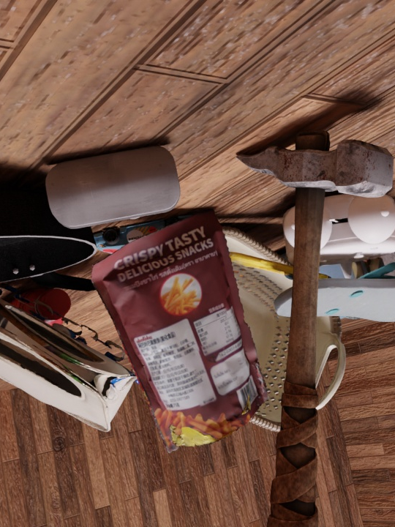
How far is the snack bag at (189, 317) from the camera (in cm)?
64.1
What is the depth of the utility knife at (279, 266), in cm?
73.1
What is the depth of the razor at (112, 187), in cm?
51.3
